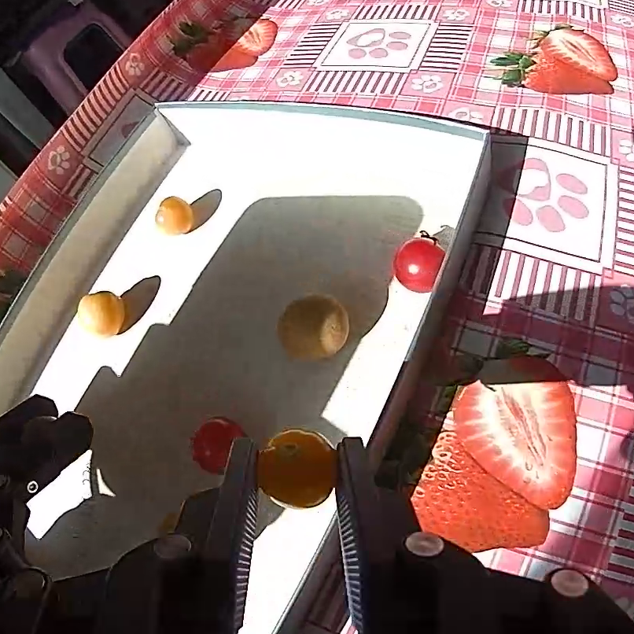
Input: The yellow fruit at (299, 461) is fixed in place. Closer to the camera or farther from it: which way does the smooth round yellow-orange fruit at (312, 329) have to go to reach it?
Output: Closer.
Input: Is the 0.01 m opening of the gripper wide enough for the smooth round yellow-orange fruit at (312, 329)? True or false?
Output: False.
